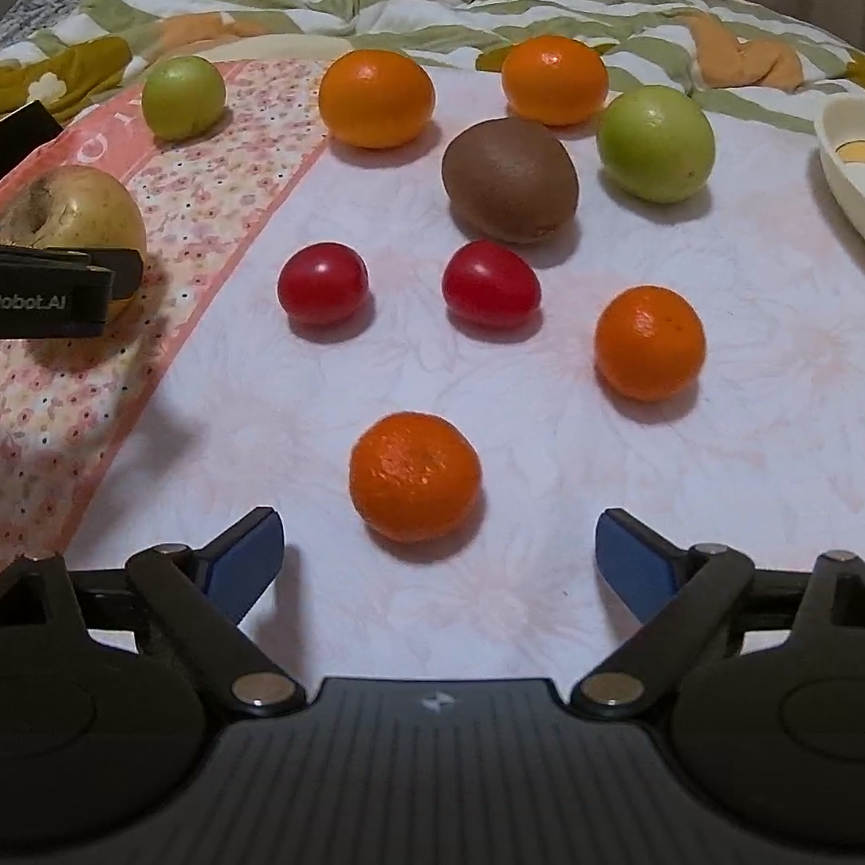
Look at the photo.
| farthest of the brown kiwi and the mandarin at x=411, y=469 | the brown kiwi |
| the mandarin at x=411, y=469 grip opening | 3.5 cm |
